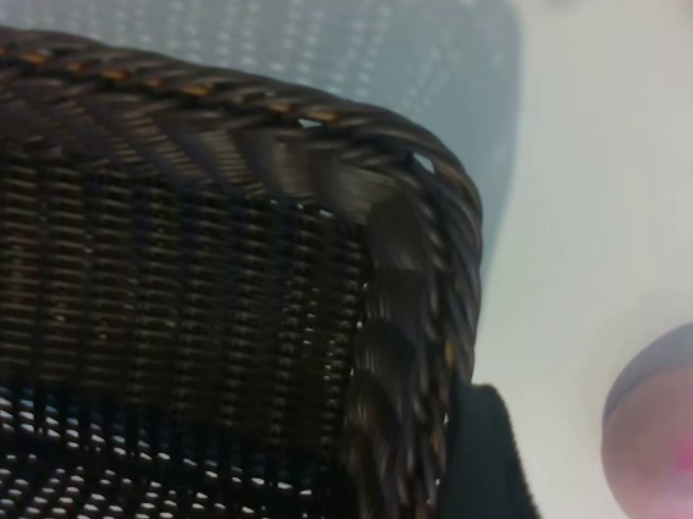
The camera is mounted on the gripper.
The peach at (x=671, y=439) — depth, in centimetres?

I'd estimate 20.6 cm.

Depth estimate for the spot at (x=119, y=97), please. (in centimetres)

Estimated at 15.5 cm.

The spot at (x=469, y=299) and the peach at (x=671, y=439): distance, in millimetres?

Somewhere around 102 mm.

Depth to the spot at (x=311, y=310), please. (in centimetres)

Looks like 21.8 cm.

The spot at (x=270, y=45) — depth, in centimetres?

Looks like 20.9 cm.

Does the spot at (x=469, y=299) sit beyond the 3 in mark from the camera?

yep

